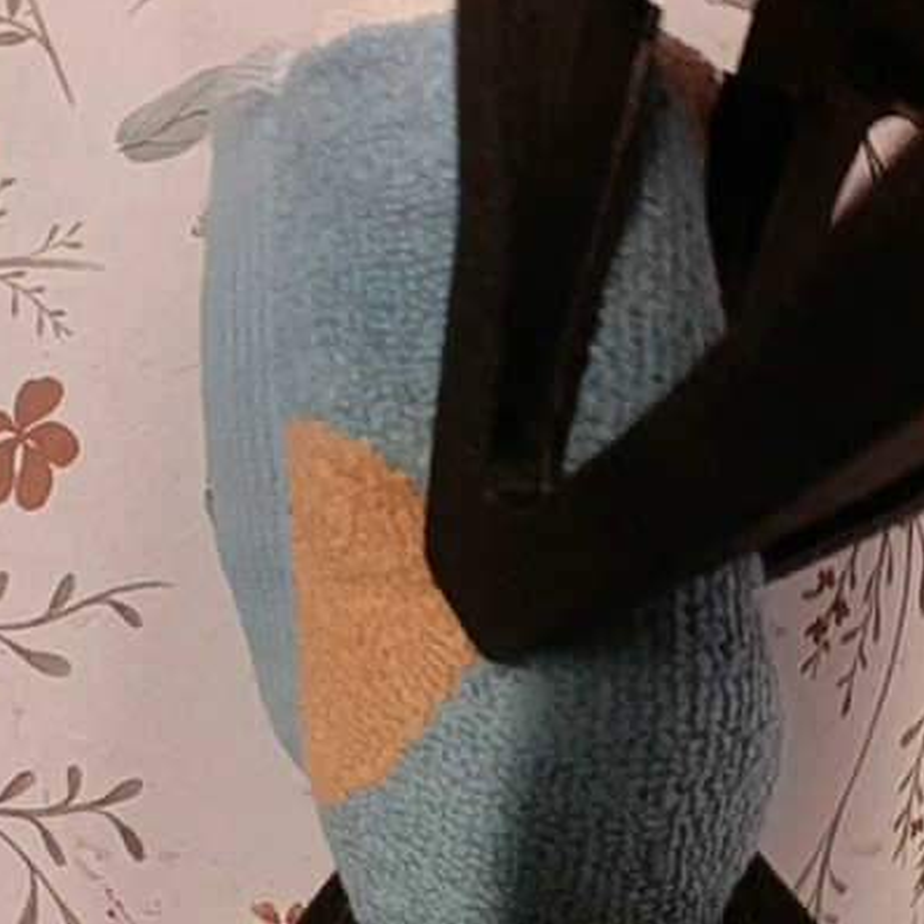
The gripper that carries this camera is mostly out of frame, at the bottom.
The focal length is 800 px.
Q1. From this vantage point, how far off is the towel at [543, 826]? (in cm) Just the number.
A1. 6.3

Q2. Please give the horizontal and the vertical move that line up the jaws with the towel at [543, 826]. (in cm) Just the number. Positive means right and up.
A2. -0.1, 3.3

